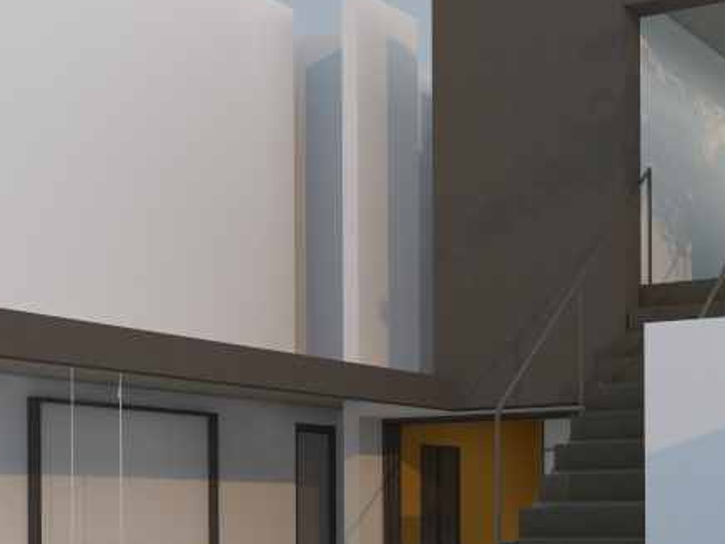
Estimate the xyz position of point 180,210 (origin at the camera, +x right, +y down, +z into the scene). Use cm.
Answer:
(-148, -48, 1261)

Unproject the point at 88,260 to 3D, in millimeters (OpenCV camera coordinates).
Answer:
(-2072, -62, 11709)

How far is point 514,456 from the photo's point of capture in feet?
49.6

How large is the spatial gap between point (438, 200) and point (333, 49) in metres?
2.89

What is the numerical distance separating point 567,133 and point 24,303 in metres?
4.32

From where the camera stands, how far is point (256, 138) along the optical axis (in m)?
13.5

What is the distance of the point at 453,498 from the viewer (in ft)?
46.3

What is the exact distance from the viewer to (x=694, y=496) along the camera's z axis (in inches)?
332

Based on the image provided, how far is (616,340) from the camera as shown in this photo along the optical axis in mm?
10990

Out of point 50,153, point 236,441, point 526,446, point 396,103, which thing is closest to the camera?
point 50,153

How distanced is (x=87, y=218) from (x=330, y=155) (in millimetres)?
3398

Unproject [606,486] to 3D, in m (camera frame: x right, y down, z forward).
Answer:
(1.60, 1.40, 9.54)

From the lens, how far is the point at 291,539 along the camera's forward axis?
13.3 meters

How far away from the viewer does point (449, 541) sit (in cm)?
1398

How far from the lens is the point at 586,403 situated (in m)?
10.5

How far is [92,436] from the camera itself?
11.5 metres

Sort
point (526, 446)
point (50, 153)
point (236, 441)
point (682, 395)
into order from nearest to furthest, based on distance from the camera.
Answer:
point (682, 395) → point (50, 153) → point (236, 441) → point (526, 446)

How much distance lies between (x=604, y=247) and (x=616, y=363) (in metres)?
1.12

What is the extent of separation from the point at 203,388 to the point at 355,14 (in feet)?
12.3

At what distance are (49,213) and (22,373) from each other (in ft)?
4.22

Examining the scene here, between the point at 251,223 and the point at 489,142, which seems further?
the point at 251,223

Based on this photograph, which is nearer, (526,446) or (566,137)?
(566,137)

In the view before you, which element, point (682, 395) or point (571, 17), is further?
point (571, 17)
